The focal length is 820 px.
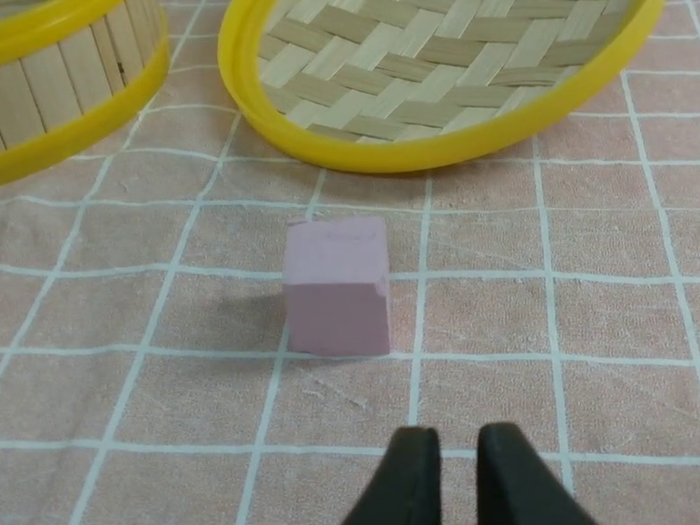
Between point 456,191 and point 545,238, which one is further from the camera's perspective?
point 456,191

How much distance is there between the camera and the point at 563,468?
0.246 metres

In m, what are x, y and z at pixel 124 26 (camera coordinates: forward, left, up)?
(0.406, 0.106, 0.112)

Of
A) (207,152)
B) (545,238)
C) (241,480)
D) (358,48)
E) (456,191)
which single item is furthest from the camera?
(358,48)

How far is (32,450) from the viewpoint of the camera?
271 millimetres

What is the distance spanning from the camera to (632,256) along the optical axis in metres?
0.314

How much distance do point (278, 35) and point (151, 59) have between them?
67mm

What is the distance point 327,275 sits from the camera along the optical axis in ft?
0.880

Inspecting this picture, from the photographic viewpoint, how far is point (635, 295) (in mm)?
298

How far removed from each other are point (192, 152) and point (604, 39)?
0.635ft

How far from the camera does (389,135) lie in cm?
37.2

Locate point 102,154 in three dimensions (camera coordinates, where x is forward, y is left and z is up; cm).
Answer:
(39.9, 11.5, 5.0)

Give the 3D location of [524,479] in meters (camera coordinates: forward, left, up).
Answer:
(0.095, -0.020, -0.025)

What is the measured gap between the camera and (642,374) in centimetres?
27.0

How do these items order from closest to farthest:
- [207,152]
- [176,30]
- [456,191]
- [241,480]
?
[241,480] < [456,191] < [207,152] < [176,30]

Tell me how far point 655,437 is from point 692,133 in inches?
7.12

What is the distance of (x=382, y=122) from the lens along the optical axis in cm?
38.2

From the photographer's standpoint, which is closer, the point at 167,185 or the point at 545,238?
the point at 545,238

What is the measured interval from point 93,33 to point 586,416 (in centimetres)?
27.7

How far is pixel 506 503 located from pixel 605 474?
169 millimetres

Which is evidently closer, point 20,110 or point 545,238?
point 545,238

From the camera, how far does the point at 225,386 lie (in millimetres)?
284

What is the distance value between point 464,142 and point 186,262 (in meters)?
0.123
